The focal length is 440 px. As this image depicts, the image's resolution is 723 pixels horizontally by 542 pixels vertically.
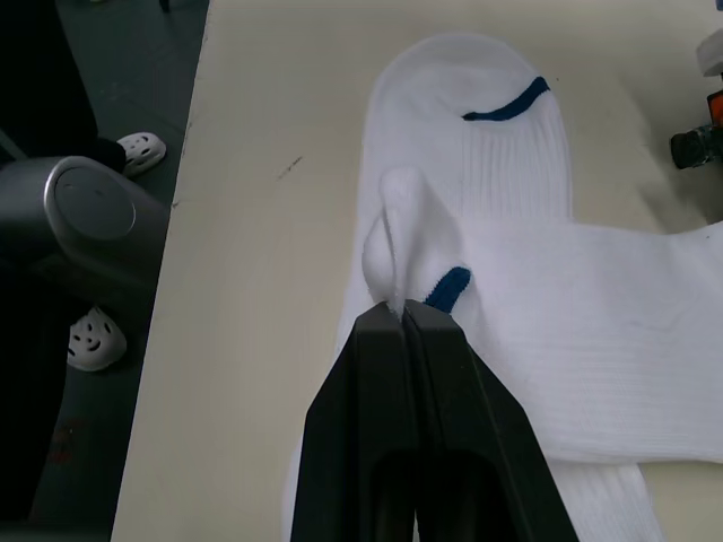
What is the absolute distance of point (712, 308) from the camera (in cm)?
15.0

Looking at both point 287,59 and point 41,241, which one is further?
point 41,241

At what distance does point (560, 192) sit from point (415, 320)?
0.119 metres

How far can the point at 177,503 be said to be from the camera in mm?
117

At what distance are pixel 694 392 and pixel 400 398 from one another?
0.121m

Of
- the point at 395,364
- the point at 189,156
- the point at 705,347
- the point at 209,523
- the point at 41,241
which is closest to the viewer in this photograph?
the point at 395,364

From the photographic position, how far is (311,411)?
0.066 m

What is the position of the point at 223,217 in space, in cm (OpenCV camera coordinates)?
(-5.0, -2.0, 16.3)

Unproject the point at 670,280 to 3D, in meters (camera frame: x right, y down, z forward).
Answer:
(0.110, 0.003, 0.155)

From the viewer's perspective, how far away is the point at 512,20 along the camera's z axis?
226 millimetres

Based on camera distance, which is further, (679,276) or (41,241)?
(41,241)

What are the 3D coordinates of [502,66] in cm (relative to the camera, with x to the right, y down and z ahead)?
(6.7, -9.7, 20.7)

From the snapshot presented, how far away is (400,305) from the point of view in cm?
9.6

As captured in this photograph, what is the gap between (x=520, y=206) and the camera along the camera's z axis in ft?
0.541

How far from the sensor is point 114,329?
88.3cm

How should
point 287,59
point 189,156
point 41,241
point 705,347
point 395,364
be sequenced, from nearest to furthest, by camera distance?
point 395,364
point 705,347
point 189,156
point 287,59
point 41,241

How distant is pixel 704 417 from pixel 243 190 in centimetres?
17.0

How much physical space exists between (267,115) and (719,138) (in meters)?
0.176

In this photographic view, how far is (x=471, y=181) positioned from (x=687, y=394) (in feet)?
0.325

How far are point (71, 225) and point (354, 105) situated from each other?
208mm

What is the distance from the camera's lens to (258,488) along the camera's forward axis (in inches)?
4.71

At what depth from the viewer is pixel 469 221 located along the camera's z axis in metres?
0.151

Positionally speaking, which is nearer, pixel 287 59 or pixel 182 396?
pixel 182 396
